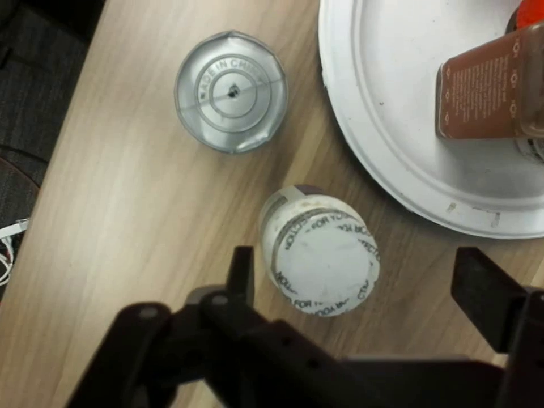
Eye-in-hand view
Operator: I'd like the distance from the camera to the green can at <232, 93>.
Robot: 160 mm
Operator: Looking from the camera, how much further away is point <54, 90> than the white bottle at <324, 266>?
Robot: 1081 mm
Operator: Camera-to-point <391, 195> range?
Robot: 216 mm
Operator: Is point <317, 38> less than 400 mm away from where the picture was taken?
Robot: yep
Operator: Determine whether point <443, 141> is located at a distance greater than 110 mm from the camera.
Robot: yep
